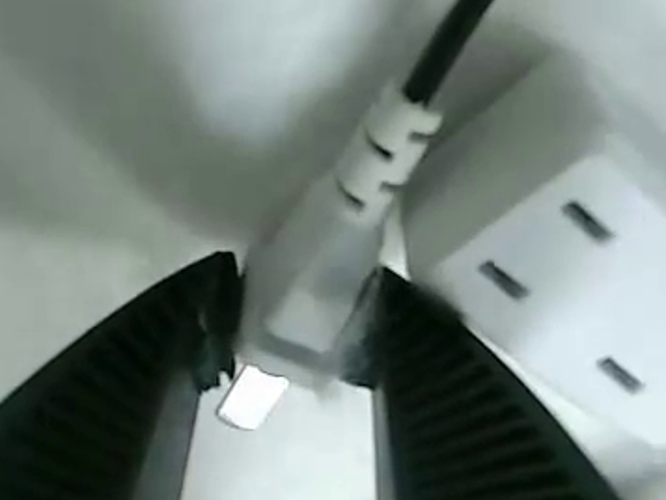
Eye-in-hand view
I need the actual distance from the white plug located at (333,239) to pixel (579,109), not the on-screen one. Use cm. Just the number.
3.4
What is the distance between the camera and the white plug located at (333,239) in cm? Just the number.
11.1
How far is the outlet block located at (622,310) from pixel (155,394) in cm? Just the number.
5.8
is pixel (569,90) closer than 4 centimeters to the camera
no
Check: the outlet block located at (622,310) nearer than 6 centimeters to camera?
no
